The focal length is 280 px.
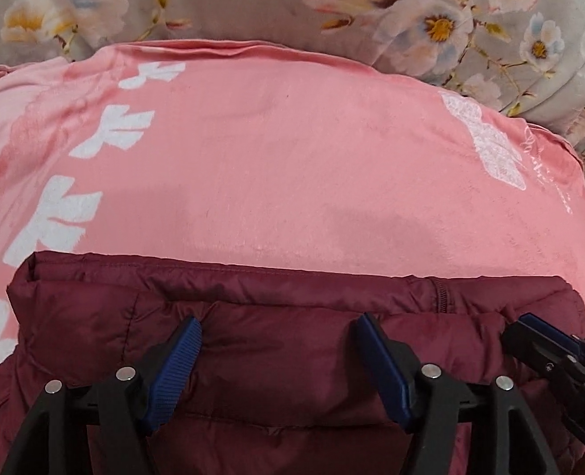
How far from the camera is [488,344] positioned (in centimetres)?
11.5

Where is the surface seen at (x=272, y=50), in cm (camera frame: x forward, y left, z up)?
(38.5, 2.9, 31.5)

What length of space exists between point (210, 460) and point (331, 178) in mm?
240

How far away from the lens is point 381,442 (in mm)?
90

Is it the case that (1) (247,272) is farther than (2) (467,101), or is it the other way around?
(2) (467,101)

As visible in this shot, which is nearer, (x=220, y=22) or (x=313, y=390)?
(x=313, y=390)

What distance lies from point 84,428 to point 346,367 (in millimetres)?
104

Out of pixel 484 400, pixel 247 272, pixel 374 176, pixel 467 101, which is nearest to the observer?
pixel 484 400

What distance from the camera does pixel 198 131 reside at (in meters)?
0.277

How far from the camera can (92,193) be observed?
20.8 centimetres

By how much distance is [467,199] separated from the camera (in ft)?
0.900

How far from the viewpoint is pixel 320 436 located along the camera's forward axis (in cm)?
9.3

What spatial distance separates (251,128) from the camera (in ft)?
0.942

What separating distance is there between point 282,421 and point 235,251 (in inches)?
5.02

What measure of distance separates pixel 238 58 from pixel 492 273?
18.46 inches

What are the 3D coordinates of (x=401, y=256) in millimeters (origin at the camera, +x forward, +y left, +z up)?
(216, -90, -15)

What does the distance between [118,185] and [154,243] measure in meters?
0.086

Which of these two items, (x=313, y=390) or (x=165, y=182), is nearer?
(x=313, y=390)

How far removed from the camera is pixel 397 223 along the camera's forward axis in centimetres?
23.7

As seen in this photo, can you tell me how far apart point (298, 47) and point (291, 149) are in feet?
0.860

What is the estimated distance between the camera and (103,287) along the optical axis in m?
0.114

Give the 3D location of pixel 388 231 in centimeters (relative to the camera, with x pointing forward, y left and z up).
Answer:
(22.9, -8.3, 0.5)

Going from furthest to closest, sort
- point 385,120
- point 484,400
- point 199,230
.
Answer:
point 385,120, point 199,230, point 484,400
